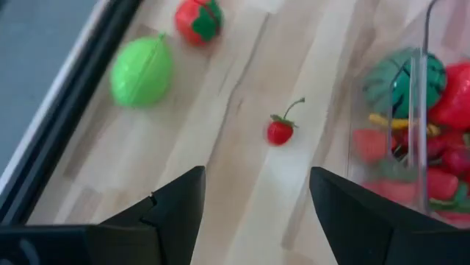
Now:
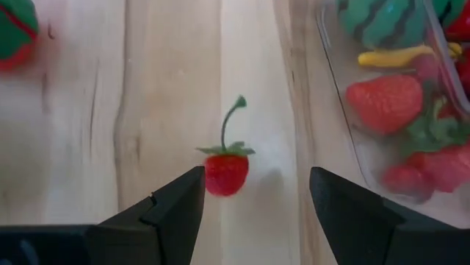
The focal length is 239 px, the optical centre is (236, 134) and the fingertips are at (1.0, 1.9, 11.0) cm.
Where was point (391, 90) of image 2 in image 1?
[379, 141]
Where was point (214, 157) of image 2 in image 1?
[277, 122]
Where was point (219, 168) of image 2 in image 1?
[277, 129]
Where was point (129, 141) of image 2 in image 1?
[237, 100]
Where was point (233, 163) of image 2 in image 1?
[285, 128]
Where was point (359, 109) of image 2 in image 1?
[358, 144]
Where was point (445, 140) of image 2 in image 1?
[399, 177]
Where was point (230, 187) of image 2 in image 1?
[279, 141]
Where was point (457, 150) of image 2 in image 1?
[404, 183]
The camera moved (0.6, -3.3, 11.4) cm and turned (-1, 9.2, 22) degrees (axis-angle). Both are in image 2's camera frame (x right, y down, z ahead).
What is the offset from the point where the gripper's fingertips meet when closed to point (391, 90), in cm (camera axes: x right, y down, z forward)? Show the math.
In image 1: (379, 141)
Lens distortion: small
Without the rotation = (379, 141) rotated by (1, -9.2, -22) degrees = (324, 93)
Shift in x = 324 - 391 = -67 px
Pixels from centre = 324 - 236 = 88 px
Depth = (focal length * move right - pixels from centre * move ahead) / shift = (239 * 0.6 - 88 * 11.4) / (-67) = (143.4 - 1003.2) / (-67) = -859.8 / (-67) = 12.8 cm
Right of the camera = (x - centre x) * depth / focal length = (391 - 236) * 12.8 / 239 = 8.3 cm
Down from the camera = (y - centre y) * depth / focal length = (90 - 134) * 12.8 / 239 = -2.4 cm
From the fingertips = (right, down, depth) - fingertips = (8.3, -2.4, 12.8) - (1.0, 1.9, 11.0) = (7.3, -4.3, 1.8) cm
Between the fingers? no
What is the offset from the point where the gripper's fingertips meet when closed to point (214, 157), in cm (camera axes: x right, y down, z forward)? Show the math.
In image 1: (277, 122)
Lens distortion: small
Without the rotation = (277, 122) rotated by (1, -9.2, -22) degrees = (231, 111)
Shift in y = 111 - 157 = -46 px
Pixels from centre = 111 - 134 = -23 px
Depth = (focal length * move down - pixels from centre * move ahead) / shift = (239 * (-3.3) - (-23) * 11.4) / (-46) = (-788.7 - (-262.2)) / (-46) = -526.5 / (-46) = 11.4 cm
Right of the camera = (x - centre x) * depth / focal length = (214 - 236) * 11.4 / 239 = -1.0 cm
Down from the camera = (y - centre y) * depth / focal length = (157 - 134) * 11.4 / 239 = 1.1 cm
From the fingertips = (right, down, depth) - fingertips = (-1.0, 1.1, 11.4) - (1.0, 1.9, 11.0) = (-2.0, -0.8, 0.4) cm
Between the fingers? maybe
